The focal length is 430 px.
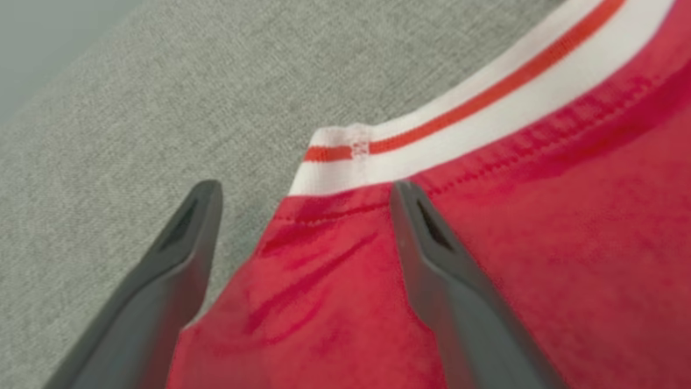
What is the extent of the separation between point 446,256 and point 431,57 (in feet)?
0.17

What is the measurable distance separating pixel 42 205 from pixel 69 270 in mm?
32

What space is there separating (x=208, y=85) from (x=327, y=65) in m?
0.04

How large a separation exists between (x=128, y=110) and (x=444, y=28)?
10.5 centimetres

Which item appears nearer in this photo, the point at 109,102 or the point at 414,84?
the point at 414,84

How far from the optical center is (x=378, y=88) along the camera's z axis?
11.1 cm

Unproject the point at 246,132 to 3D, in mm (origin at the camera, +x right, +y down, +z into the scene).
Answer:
(-28, -18, 118)

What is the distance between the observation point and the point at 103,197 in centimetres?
12.6

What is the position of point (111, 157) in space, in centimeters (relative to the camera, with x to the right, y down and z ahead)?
(-7.7, -1.2, 13.3)

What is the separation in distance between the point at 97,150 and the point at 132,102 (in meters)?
0.02

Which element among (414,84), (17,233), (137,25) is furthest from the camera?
(137,25)

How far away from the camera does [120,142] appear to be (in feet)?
0.44

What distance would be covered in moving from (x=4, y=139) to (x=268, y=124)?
0.420 ft

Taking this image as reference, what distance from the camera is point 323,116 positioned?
0.11m

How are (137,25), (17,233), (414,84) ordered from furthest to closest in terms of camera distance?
1. (137,25)
2. (17,233)
3. (414,84)

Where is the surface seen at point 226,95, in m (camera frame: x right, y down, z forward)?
(-0.036, -0.031, 0.127)

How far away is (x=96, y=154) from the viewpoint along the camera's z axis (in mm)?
135

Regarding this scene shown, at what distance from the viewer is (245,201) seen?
0.11m

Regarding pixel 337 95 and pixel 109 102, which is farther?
pixel 109 102

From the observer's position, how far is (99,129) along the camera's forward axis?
0.460 ft

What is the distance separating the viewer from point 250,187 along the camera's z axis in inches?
4.39

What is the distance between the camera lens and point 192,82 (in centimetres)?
13.4

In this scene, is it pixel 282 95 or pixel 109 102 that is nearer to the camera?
pixel 282 95
